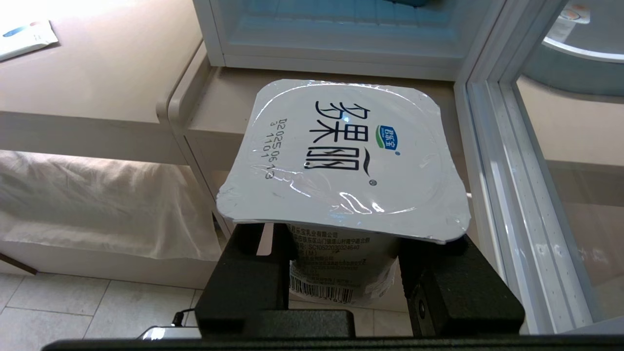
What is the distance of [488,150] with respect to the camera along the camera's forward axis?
0.311 metres

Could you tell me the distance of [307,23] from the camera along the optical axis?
44.5 centimetres

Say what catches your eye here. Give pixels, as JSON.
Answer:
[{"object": "cup", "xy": [341, 161]}]

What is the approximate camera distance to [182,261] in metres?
0.882

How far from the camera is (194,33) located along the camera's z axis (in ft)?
1.708

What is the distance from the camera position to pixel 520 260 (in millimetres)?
244

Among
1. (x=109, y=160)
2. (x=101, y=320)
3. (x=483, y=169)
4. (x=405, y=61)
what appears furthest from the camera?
(x=101, y=320)

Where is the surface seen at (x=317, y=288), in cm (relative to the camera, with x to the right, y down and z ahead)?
(0.2, 4.1, 11.4)

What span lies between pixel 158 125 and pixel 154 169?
34.9 cm

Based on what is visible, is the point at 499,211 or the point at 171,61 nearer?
the point at 499,211

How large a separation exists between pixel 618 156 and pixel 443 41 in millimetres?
260

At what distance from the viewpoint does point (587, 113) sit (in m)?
0.425

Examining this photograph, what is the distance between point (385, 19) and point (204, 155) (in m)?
0.326

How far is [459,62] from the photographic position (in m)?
0.413

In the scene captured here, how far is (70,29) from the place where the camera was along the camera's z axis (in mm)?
528

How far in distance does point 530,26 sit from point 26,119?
61.8 cm

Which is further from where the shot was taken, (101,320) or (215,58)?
(101,320)

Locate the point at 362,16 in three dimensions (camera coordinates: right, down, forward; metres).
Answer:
(0.075, -0.233, 0.457)
